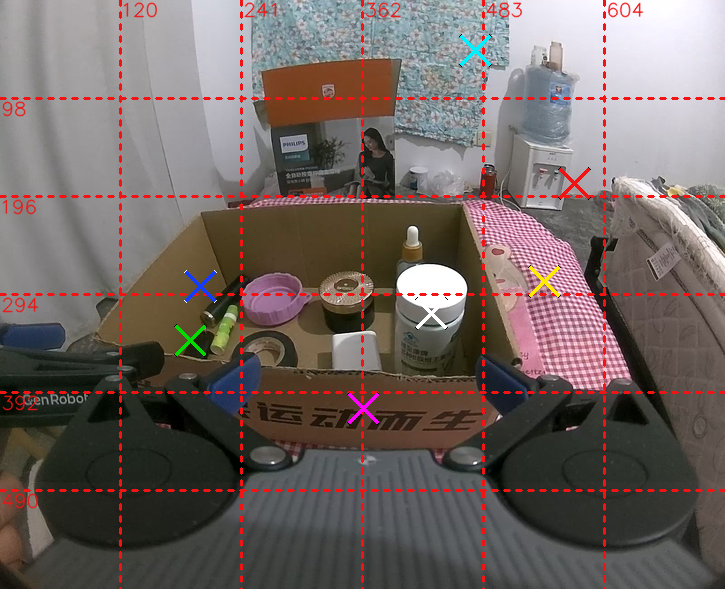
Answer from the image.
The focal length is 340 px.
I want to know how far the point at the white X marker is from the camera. 240 mm.
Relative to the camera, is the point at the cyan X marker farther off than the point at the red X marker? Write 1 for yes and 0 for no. 0
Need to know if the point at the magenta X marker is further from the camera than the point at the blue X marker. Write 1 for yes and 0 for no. 0
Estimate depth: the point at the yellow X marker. 393 mm.
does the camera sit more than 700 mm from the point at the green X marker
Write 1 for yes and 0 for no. 0
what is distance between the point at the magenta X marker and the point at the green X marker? 255 mm.
